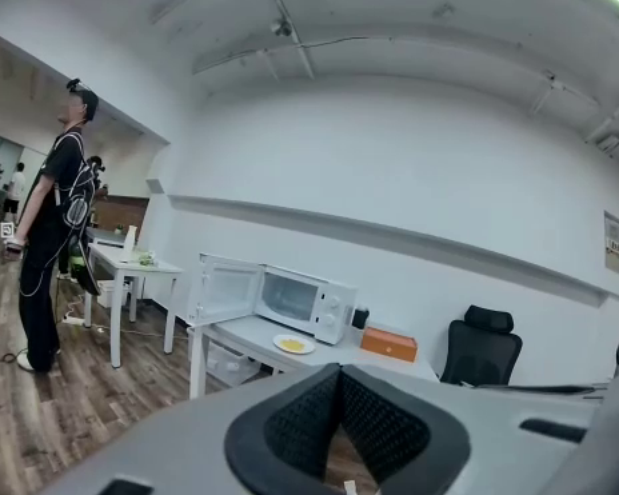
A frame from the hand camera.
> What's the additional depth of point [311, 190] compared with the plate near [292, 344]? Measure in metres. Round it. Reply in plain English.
The gap is 1.0 m.
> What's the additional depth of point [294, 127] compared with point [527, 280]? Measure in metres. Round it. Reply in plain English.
The gap is 0.9 m.
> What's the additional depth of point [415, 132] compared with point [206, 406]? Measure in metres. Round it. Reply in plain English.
The gap is 1.4 m.
